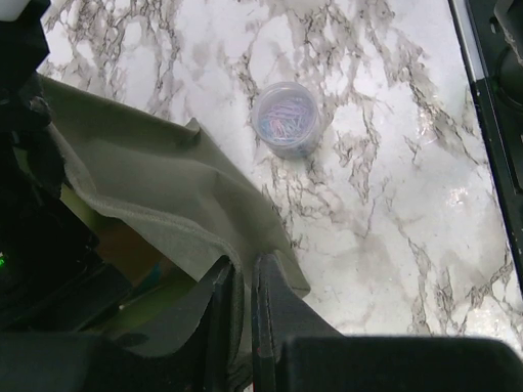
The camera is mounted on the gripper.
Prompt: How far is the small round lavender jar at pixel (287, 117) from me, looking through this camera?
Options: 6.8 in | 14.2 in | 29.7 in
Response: 14.2 in

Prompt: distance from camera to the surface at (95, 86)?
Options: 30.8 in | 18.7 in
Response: 18.7 in

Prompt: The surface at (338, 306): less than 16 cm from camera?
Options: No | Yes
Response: No

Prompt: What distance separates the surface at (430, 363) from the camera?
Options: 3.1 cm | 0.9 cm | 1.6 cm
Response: 3.1 cm

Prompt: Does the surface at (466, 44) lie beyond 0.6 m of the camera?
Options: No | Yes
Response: No

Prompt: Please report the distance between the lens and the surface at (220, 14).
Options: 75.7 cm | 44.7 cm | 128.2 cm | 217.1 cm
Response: 44.7 cm

